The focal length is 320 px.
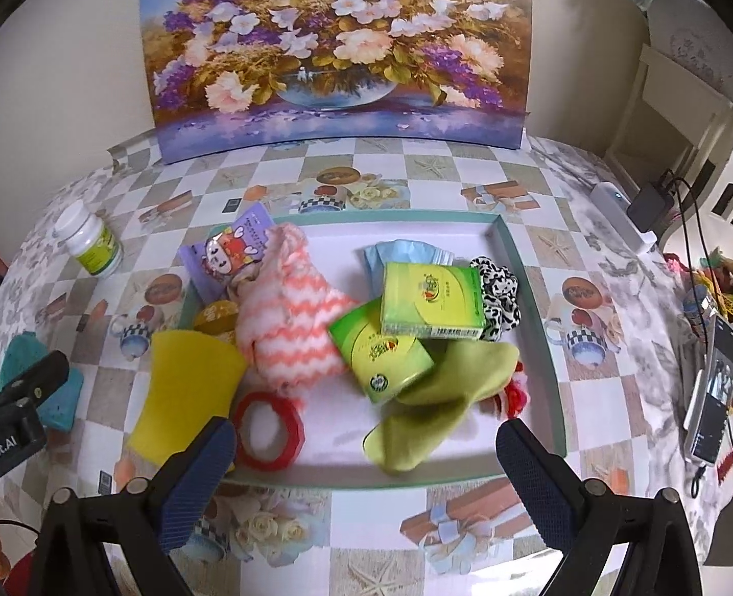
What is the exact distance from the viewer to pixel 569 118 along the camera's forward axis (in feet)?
1.409

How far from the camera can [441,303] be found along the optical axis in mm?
188

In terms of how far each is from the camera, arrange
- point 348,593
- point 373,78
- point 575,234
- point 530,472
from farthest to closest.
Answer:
point 373,78 → point 575,234 → point 348,593 → point 530,472

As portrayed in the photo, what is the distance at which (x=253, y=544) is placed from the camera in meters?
0.163

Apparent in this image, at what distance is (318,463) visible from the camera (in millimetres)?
197

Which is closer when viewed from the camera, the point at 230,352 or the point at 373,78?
the point at 230,352

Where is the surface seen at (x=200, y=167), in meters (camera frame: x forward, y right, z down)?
(0.415, -0.258, -0.211)

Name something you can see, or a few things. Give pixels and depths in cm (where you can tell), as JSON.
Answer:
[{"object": "red tape ring", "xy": [268, 429]}, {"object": "green-rimmed white tray", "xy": [475, 237], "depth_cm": 30.8}, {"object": "yellow sponge cloth", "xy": [184, 391], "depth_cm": 17.5}, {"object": "purple packet", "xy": [230, 258], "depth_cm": 25.2}, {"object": "phone", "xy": [715, 411]}, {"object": "power strip", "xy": [622, 212]}]

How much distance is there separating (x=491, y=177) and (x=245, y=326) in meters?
0.345

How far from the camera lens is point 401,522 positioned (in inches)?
6.86

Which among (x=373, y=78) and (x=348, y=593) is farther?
(x=373, y=78)

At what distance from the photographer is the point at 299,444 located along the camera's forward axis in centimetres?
19.1

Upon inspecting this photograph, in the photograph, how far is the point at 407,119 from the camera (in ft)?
1.323

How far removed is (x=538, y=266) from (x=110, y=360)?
0.460 meters

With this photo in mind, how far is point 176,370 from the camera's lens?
0.179 metres

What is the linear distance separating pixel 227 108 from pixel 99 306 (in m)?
0.337

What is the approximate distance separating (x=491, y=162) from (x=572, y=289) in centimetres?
21.4

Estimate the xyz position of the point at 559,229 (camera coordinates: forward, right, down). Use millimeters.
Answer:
(322, 232, -87)
